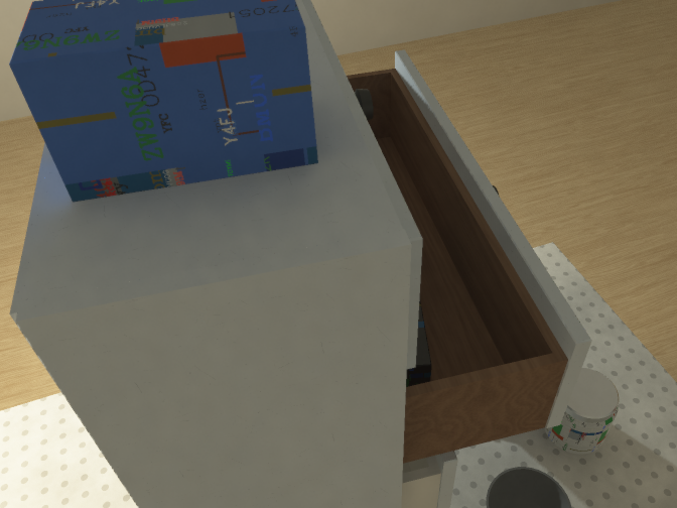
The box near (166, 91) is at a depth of 0.291 m.
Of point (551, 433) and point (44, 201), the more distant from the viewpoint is point (551, 433).
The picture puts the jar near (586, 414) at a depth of 0.819 m.
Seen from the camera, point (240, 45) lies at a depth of 0.283 m.
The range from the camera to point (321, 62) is 0.417 m.
